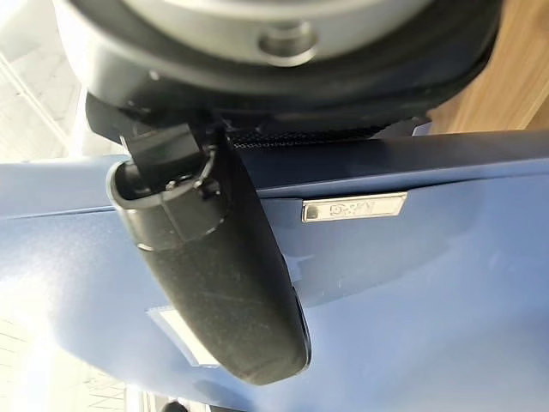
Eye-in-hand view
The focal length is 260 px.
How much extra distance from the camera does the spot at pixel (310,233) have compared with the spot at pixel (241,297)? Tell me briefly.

2.9 centimeters.

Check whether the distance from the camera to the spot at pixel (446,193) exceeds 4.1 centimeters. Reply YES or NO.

YES.

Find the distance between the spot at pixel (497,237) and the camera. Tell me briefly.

About 9.6 centimeters.

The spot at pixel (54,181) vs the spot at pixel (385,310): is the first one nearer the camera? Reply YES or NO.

YES.

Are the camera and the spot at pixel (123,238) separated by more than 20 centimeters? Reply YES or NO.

NO.

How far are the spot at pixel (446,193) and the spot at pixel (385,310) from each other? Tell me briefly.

Somewhere around 6.3 centimeters.

